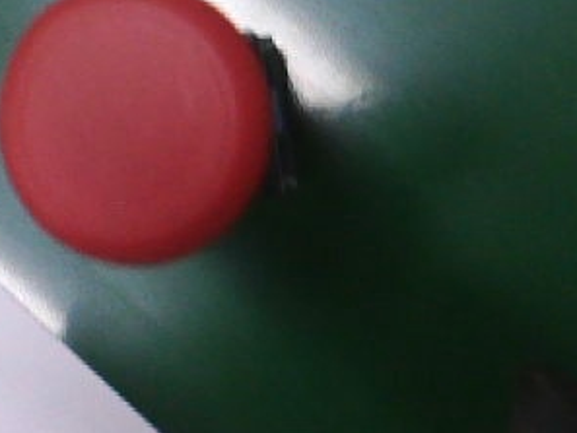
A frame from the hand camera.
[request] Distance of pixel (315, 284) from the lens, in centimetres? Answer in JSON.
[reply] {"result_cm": 20.2}
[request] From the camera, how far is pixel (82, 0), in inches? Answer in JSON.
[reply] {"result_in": 4.0}
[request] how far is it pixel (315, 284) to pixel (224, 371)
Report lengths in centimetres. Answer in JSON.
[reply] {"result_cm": 2.7}
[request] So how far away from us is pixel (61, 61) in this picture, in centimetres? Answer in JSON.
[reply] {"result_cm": 10.2}
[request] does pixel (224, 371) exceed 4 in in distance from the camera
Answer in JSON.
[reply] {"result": true}
